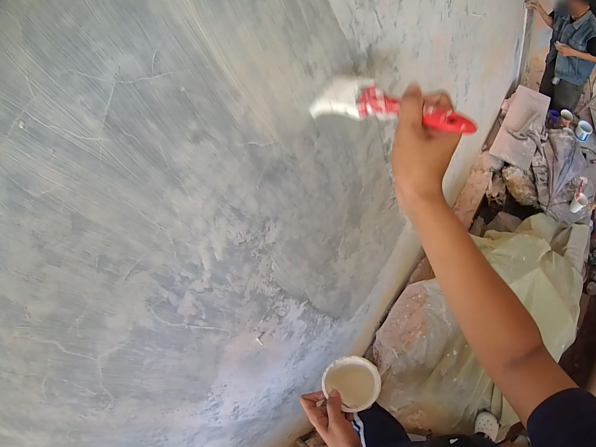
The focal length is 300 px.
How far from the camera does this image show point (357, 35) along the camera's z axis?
1.168 ft

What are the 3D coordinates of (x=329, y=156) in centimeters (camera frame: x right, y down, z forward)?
(4.5, -10.3, 44.4)

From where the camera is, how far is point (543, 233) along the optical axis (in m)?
1.14

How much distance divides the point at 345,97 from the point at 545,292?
0.97 meters

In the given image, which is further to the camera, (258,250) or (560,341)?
(560,341)

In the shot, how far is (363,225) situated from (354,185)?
138 millimetres

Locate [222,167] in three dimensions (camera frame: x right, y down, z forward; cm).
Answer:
(-8.1, -5.9, 30.7)

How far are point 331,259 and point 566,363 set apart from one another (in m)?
1.82

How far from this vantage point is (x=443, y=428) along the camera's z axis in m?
1.08

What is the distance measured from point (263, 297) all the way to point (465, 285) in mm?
310

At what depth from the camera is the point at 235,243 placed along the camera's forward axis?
0.37 meters

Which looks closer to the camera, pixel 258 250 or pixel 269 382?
pixel 258 250

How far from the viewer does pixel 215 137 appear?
11.17 inches

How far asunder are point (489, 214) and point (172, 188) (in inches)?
65.90

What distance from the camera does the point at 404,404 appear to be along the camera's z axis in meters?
1.17

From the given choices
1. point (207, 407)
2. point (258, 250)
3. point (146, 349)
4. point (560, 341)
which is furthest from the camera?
point (560, 341)

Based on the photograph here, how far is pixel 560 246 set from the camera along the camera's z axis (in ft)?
3.62

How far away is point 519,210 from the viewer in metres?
1.36

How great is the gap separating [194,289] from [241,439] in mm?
568

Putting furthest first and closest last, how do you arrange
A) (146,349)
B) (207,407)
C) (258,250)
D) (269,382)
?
(269,382) > (207,407) > (258,250) > (146,349)

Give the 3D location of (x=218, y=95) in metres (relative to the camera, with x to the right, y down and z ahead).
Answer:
(-0.082, -0.124, 0.265)

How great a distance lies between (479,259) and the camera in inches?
10.25
